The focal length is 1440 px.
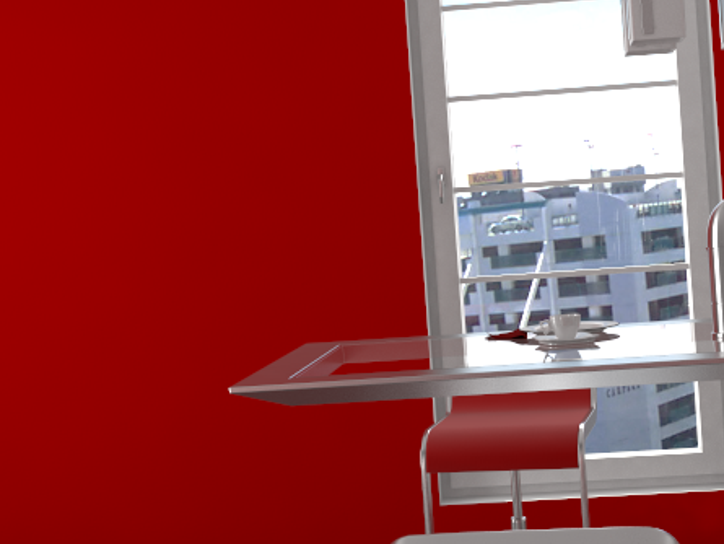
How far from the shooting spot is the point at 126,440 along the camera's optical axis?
4.98 metres

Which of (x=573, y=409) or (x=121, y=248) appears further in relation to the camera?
(x=121, y=248)

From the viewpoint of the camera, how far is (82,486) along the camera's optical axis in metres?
5.01

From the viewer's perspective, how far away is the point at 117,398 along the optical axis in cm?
498

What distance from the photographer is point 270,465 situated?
4.92 metres

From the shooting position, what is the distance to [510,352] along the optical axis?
2.78 metres

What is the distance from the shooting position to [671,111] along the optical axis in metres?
4.81

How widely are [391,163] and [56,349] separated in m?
1.31

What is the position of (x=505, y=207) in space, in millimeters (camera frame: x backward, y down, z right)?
(-4901, -220, 489)

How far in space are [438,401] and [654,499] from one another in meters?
0.80

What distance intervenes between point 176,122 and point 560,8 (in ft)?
4.45

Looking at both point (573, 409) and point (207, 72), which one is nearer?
point (573, 409)

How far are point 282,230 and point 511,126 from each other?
0.85m

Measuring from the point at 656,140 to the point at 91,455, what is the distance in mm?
2198

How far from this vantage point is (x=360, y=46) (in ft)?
15.8

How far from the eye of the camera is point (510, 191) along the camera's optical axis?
4.90 metres

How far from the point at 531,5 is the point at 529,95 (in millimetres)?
304

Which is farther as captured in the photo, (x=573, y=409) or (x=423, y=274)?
(x=423, y=274)

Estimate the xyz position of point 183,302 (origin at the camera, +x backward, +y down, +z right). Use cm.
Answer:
(-493, 10, -60)

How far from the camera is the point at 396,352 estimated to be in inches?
116

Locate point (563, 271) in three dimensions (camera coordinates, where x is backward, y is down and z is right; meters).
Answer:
(-4.89, 0.00, 0.69)
